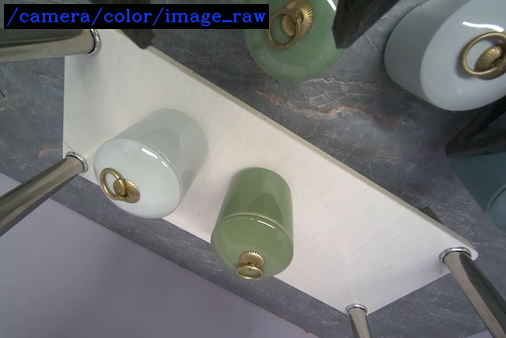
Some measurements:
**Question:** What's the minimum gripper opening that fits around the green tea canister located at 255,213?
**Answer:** 2.7 inches

